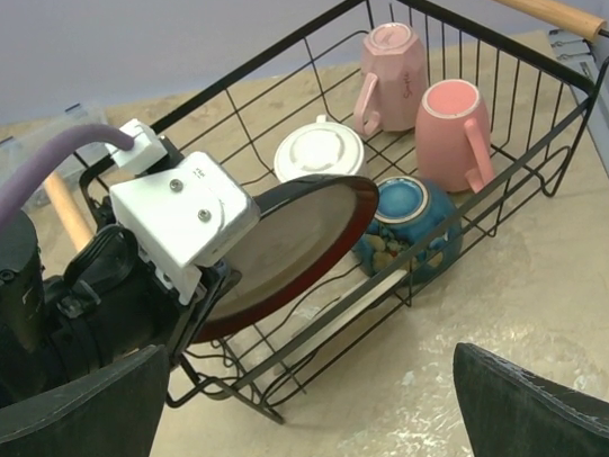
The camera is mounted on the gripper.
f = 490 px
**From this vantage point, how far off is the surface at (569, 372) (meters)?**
Around 0.441 meters.

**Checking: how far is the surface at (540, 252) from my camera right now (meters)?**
Around 0.511 meters.

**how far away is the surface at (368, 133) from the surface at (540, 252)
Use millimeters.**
Around 244 millimeters.

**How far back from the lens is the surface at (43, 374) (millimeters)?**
Around 226 millimeters.

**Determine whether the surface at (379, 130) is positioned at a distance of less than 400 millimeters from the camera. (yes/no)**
No.

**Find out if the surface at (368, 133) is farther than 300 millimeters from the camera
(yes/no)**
Yes.

